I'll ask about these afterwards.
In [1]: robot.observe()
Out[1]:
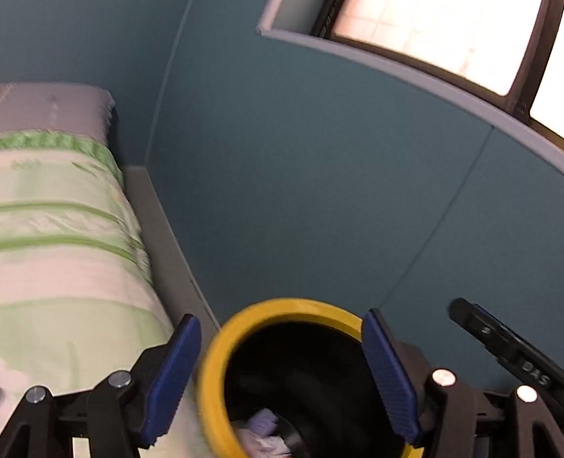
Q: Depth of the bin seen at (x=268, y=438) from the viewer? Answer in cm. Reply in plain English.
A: The camera is separated from the bin seen at (x=268, y=438) by 40.3 centimetres.
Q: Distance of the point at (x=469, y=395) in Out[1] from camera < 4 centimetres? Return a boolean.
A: False
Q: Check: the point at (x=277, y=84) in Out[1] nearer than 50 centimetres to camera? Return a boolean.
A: False
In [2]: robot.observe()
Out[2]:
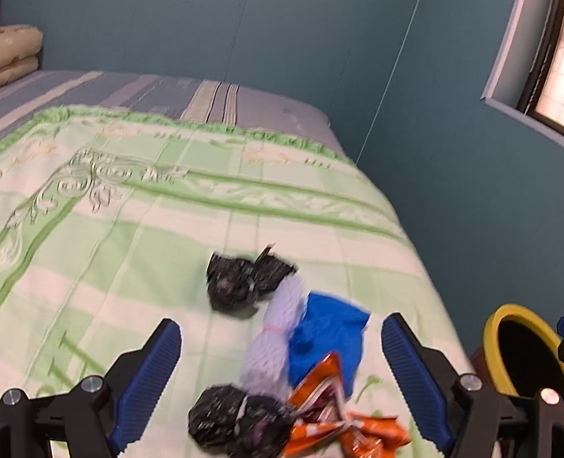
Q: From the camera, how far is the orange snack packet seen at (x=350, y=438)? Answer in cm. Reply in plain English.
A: The orange snack packet seen at (x=350, y=438) lies at roughly 20.7 centimetres from the camera.
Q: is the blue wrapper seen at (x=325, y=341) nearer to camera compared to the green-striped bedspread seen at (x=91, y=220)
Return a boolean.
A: True
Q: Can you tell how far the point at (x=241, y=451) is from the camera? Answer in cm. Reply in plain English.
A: The range from the camera to the point at (x=241, y=451) is 17.6 centimetres.
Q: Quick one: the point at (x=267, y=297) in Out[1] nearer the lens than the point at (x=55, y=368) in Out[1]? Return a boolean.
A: False
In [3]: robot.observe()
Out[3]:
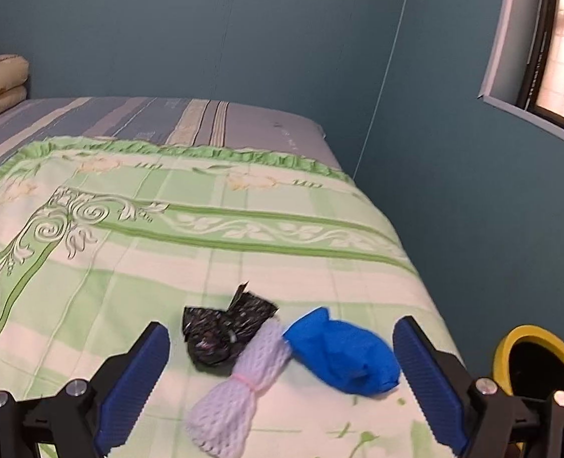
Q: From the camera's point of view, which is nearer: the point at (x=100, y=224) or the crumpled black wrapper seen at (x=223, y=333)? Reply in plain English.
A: Comparing the point at (x=100, y=224) with the crumpled black wrapper seen at (x=223, y=333), the nearer to the camera is the crumpled black wrapper seen at (x=223, y=333).
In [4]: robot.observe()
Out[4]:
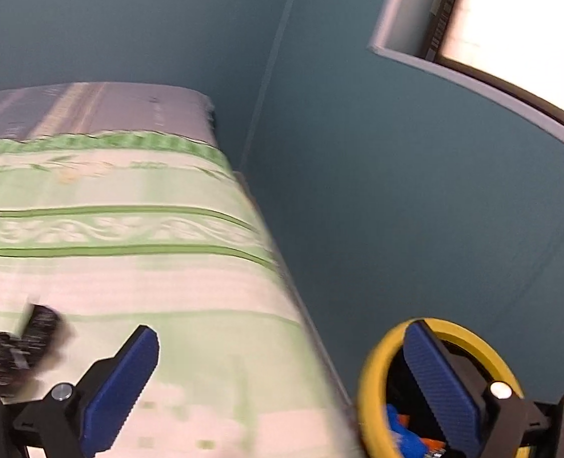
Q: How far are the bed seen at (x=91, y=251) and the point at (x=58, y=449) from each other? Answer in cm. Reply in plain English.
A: distance from the bed seen at (x=91, y=251) to the point at (x=58, y=449) is roughly 36.0 centimetres
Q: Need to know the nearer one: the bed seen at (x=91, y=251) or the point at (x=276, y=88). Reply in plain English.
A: Weighing the bed seen at (x=91, y=251) against the point at (x=276, y=88) for camera distance, the nearer is the bed seen at (x=91, y=251).
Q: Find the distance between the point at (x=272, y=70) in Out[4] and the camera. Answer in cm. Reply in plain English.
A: From the lens, the point at (x=272, y=70) in Out[4] is about 139.0 centimetres away.
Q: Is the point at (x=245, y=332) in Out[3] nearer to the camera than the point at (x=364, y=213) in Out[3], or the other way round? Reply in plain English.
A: When the point at (x=364, y=213) in Out[3] and the point at (x=245, y=332) in Out[3] are compared by distance to the camera, the closer is the point at (x=245, y=332) in Out[3].
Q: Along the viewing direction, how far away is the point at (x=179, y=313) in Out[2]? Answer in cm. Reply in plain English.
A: The point at (x=179, y=313) in Out[2] sits 31.3 centimetres from the camera.
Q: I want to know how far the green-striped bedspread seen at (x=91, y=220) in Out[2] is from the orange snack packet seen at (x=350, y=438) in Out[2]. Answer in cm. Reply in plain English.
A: Measured point to point, the green-striped bedspread seen at (x=91, y=220) in Out[2] and the orange snack packet seen at (x=350, y=438) in Out[2] are 42.0 centimetres apart.
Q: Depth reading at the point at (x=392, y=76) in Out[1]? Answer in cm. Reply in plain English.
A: The point at (x=392, y=76) in Out[1] lies at roughly 43.7 centimetres from the camera.
